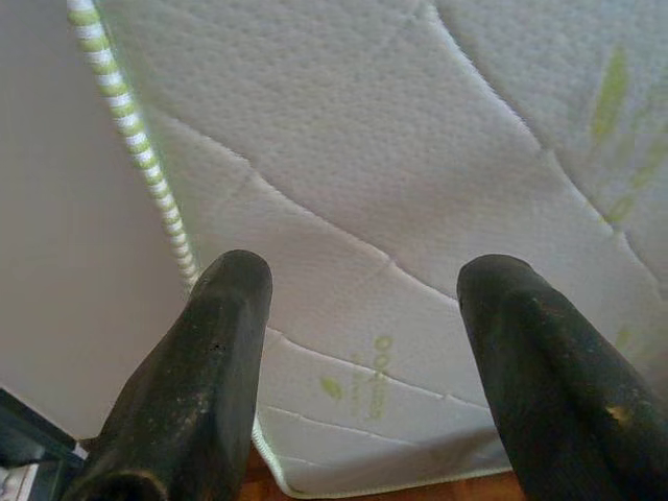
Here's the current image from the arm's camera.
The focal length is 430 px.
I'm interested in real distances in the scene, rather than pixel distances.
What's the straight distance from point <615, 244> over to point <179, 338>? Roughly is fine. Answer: 29 centimeters
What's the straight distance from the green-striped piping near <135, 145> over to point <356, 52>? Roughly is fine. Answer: 9 centimeters
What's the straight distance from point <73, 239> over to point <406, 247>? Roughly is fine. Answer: 32 centimeters
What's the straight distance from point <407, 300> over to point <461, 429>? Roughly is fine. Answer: 32 centimeters
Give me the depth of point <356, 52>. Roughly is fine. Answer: 15 centimeters
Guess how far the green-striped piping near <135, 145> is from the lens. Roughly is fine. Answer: 17 centimeters
